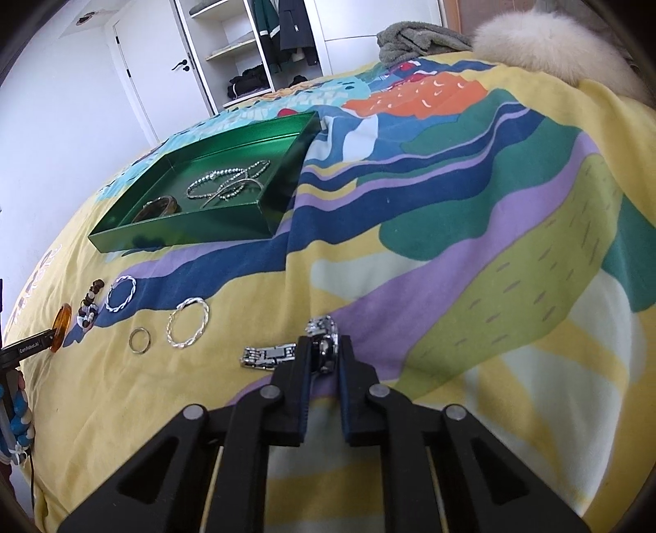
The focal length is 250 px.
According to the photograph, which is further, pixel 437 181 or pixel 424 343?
pixel 437 181

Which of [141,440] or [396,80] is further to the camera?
[396,80]

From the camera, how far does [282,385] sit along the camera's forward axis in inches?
3.28

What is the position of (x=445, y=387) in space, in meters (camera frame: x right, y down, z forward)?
(0.046, 0.042, 0.081)

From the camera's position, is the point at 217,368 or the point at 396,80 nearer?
the point at 217,368

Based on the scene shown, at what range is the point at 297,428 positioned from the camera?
6.5cm

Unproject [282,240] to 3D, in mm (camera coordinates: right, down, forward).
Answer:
(-29, -25, 171)

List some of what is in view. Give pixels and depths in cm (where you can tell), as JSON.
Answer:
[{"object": "grey cloth", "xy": [417, 39]}, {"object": "small ring", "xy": [140, 340]}, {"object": "silver watch", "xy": [269, 356], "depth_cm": 11.6}, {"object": "green tray", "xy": [230, 235], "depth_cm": 18.4}, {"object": "white fluffy pillow", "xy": [550, 49]}]

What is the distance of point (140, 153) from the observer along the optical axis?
5.773 ft

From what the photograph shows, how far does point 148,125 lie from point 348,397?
9.159ft

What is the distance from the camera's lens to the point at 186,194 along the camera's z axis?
268 mm

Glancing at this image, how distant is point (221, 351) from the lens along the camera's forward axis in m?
0.127

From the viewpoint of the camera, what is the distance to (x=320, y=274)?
133 millimetres

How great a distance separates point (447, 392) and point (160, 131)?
2.731 meters

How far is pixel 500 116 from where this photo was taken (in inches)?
5.52

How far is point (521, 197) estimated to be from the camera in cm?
10.8

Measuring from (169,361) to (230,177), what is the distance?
0.219m

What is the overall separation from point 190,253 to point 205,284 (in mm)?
45
